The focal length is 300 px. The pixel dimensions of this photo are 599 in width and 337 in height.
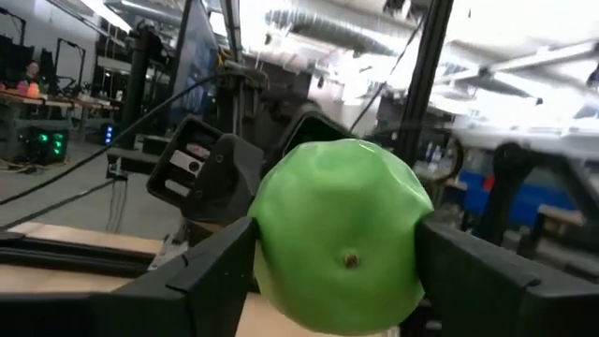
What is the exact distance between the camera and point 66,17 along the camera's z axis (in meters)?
4.332

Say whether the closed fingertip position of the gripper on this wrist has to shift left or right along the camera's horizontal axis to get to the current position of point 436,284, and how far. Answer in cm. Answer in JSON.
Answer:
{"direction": "right", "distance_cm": 2.9}

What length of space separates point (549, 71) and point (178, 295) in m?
5.259

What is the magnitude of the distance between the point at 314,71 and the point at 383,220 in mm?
5077

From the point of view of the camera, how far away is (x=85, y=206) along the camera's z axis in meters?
2.771

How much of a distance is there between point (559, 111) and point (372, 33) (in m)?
2.935

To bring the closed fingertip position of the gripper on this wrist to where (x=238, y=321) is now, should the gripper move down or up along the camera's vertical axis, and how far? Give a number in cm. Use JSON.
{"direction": "down", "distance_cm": 2.5}

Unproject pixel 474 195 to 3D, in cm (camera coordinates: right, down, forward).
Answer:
(200.7, 27.7, 351.4)

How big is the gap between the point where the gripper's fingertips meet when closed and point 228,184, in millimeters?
93

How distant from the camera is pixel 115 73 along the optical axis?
4813mm

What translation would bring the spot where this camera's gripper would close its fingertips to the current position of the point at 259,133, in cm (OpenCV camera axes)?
(-5.1, -5.6, 18.1)

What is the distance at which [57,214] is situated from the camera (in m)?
2.472

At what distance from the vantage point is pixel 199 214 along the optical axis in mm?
181

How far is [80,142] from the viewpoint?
14.507 feet

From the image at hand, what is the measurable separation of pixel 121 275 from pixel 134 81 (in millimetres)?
685

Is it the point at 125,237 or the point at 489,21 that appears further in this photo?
the point at 489,21

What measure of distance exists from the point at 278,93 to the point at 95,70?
5.648m

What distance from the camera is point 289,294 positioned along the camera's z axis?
96mm

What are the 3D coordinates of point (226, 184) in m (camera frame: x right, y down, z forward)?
(-0.046, 0.008, 0.184)

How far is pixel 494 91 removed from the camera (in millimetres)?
4674

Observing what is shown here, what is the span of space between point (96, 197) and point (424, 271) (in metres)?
3.627

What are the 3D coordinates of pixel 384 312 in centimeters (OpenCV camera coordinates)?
(2.6, 4.4, 9.4)

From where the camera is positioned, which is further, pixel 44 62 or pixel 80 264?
pixel 44 62

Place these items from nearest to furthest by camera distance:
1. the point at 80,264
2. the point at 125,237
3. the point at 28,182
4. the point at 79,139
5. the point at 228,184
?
the point at 228,184, the point at 80,264, the point at 125,237, the point at 28,182, the point at 79,139

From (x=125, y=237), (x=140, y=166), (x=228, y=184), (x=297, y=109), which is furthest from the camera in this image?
(x=140, y=166)

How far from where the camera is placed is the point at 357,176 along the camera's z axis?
94mm
